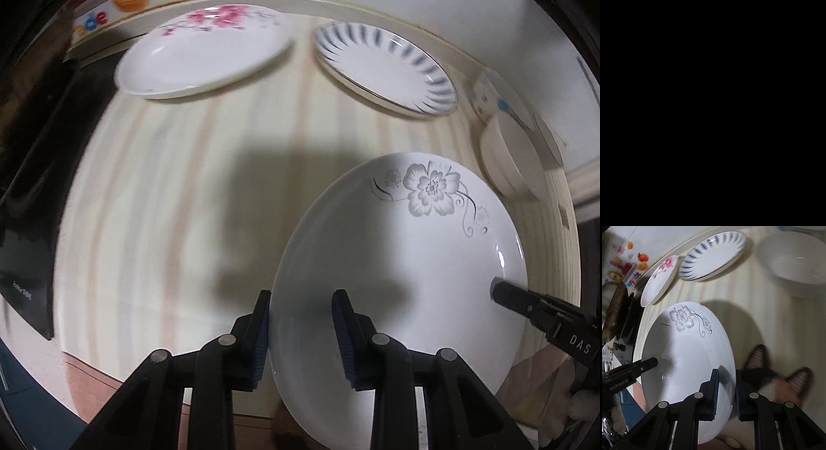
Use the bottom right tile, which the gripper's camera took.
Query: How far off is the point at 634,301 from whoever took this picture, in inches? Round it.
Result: 16 in.
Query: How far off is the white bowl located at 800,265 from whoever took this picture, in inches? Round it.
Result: 5 in.
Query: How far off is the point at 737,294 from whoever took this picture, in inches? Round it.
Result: 7 in.
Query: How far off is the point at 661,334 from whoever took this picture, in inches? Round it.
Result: 8 in.
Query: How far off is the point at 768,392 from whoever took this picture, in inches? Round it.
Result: 5 in.
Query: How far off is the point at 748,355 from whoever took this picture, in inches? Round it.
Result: 6 in.
